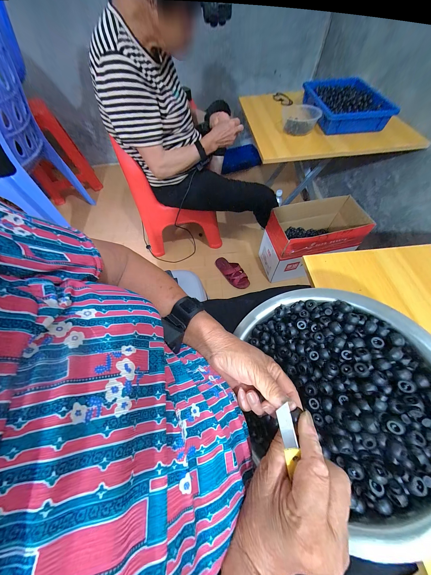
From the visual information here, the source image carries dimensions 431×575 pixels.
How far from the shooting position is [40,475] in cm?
10.0

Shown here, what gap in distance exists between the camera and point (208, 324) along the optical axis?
27.0 cm

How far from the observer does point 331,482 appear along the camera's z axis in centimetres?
15.4

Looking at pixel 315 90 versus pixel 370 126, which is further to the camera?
pixel 315 90

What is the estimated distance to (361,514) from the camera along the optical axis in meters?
0.20

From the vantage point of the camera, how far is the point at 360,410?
23.8 cm

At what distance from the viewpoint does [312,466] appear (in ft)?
0.51

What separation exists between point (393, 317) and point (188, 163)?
2.440ft

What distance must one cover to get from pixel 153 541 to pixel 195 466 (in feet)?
0.18

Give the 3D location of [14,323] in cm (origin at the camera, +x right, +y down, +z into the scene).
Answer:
(-12.8, 2.3, 11.9)

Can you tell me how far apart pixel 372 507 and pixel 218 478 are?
0.597 ft

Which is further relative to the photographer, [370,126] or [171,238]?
[171,238]

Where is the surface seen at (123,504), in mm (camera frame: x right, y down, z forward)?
(-55, 129, 111)

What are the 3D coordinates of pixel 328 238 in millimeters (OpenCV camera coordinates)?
(457, -200, 756)

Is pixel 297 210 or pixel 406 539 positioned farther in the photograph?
pixel 297 210

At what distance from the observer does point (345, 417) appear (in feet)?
0.79

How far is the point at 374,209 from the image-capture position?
0.91 metres

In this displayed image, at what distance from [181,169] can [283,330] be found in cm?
69.1

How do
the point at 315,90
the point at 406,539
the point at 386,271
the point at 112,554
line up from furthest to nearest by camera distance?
the point at 315,90, the point at 386,271, the point at 406,539, the point at 112,554

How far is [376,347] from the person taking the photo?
0.24 metres

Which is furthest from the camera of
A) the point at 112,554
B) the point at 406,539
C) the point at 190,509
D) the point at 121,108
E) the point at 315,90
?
the point at 315,90

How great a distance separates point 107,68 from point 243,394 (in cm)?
77.3

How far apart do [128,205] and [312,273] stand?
141.8 centimetres
